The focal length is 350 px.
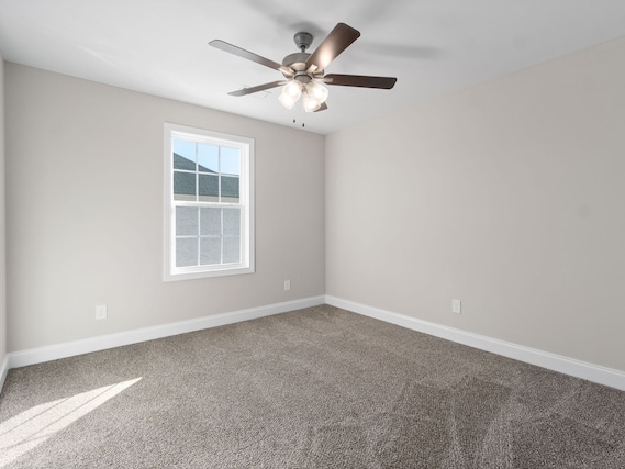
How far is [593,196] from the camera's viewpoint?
2492mm

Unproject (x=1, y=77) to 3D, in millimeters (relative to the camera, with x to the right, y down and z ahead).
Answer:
(-2329, -1178, 2639)

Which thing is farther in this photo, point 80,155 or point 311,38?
point 80,155

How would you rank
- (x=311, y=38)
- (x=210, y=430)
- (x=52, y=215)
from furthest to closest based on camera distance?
(x=52, y=215) > (x=311, y=38) > (x=210, y=430)

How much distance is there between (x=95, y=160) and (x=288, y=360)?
2464 millimetres

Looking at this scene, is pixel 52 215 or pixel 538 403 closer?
pixel 538 403

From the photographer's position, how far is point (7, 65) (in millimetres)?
2781

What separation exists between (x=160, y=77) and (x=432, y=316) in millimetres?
3446

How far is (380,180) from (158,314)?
284 centimetres

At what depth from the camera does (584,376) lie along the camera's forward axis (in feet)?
8.26

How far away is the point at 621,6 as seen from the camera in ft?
6.65

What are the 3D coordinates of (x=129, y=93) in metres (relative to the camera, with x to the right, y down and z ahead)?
(-1.74, -1.34, 3.32)

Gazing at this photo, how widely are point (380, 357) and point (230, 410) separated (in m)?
1.37

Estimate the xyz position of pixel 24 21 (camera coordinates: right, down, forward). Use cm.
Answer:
(-186, -138, 228)

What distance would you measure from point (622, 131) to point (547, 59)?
2.56ft

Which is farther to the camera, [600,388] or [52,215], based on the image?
[52,215]

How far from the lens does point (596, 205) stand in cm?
248

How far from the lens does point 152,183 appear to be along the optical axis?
3.46 meters

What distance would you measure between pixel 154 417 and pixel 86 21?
2.52 metres

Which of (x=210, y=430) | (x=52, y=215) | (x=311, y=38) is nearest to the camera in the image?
(x=210, y=430)

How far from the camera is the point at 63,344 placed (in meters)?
3.01

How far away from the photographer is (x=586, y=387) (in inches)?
94.5

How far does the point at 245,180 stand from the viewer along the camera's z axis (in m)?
4.19
